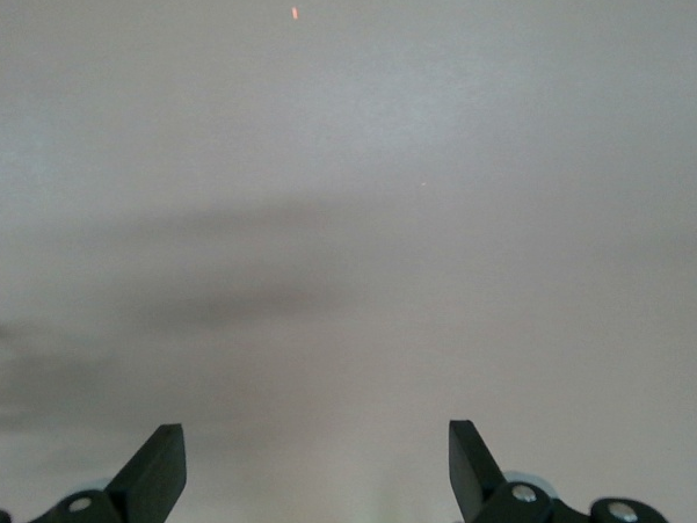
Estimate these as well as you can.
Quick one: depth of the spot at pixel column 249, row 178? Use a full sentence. The camera sees the spot at pixel column 249, row 178 at a depth of 517 millimeters.
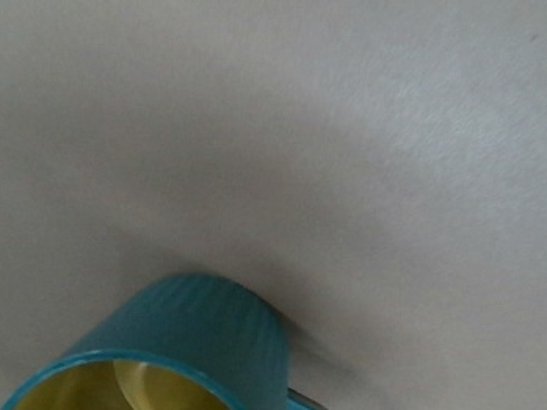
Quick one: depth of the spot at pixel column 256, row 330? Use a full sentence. The camera sees the spot at pixel column 256, row 330 at a depth of 209 millimeters.
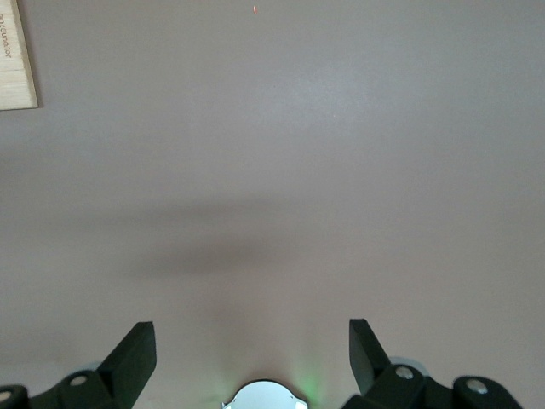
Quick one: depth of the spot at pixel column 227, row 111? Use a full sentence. The camera sees the spot at pixel column 227, row 111 at a depth of 610 millimeters.
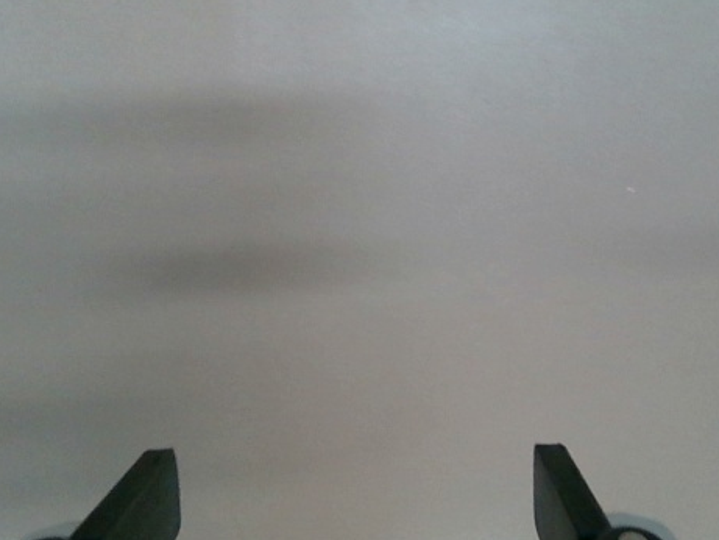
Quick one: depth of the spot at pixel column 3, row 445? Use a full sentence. The camera sees the spot at pixel column 3, row 445 at a depth of 471 millimeters.
